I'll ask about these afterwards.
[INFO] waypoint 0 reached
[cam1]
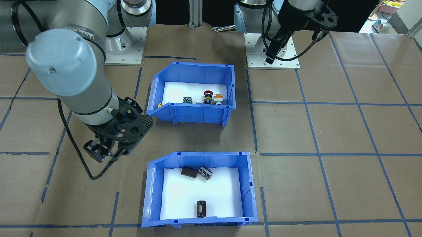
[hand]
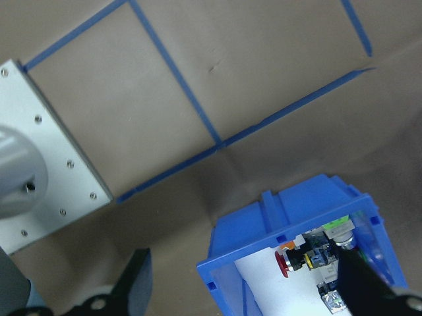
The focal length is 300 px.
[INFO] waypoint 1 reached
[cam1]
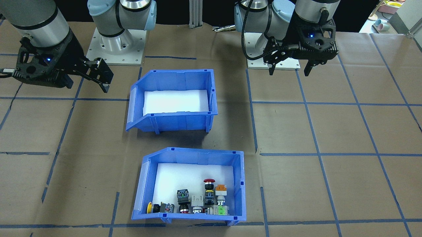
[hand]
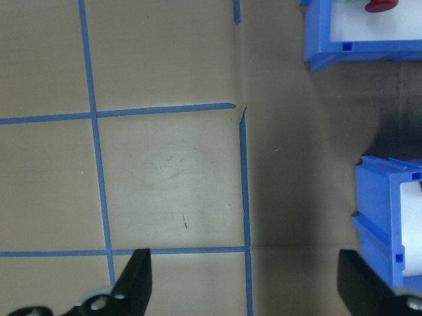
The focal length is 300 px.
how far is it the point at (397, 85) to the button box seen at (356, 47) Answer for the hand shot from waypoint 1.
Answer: It comes to 15.1 cm.
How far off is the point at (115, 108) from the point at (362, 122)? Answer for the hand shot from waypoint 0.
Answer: Around 32.9 cm.
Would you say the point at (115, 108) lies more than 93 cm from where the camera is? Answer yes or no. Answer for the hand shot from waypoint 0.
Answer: No.
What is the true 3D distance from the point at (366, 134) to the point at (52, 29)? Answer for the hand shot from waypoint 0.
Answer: Approximately 43.5 cm.
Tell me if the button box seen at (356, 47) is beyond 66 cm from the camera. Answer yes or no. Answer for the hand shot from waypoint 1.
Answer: No.
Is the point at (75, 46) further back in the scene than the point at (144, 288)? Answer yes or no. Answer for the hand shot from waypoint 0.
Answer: Yes.
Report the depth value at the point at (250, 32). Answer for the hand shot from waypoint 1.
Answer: That's 42.6 cm.
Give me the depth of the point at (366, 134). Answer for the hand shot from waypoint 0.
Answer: That's 40.1 cm.
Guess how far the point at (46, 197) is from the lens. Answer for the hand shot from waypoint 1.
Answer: I'd estimate 48.7 cm.
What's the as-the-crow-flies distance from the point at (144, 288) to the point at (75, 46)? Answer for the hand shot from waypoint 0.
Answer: Straight line: 37.2 cm.
